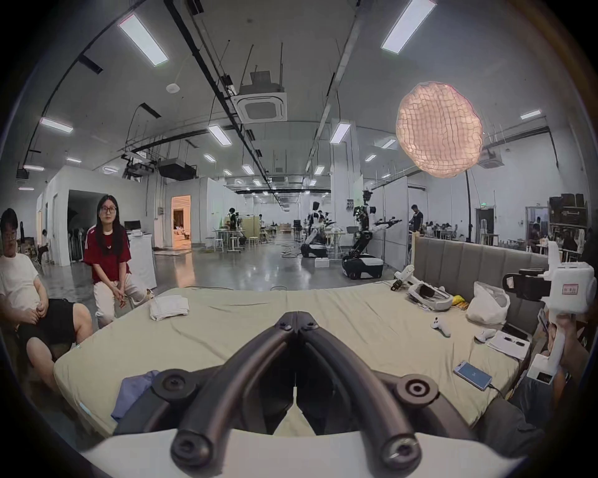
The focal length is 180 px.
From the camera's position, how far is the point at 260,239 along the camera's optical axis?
701.5cm

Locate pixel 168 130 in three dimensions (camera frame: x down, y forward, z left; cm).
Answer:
(-407.5, 453.9, 487.1)

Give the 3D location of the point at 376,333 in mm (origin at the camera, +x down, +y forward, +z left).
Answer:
(395, 634, -325)

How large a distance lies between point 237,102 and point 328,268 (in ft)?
12.439

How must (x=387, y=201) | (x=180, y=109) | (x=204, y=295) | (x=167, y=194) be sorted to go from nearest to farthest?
(x=204, y=295), (x=387, y=201), (x=180, y=109), (x=167, y=194)

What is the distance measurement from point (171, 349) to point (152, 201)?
753.2 cm

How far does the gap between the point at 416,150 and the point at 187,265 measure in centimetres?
485.7

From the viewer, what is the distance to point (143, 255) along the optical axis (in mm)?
1859

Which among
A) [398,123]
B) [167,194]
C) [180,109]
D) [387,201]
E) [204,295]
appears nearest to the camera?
[204,295]

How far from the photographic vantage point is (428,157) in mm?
1164

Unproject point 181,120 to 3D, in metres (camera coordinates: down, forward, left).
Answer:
(-4.069, 4.238, 4.022)

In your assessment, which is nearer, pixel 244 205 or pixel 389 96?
pixel 389 96

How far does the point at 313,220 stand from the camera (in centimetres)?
470.0

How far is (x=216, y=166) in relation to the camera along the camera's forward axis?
690.0cm

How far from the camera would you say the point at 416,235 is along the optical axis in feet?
4.105

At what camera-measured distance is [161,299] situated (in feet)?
2.693

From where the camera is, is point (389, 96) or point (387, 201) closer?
point (387, 201)

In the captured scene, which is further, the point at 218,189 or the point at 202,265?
the point at 218,189

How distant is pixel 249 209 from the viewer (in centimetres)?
730.7

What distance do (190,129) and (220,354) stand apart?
7006 millimetres

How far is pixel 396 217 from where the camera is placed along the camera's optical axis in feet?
9.868

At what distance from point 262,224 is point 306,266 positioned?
3.963m

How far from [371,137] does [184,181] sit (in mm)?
8157
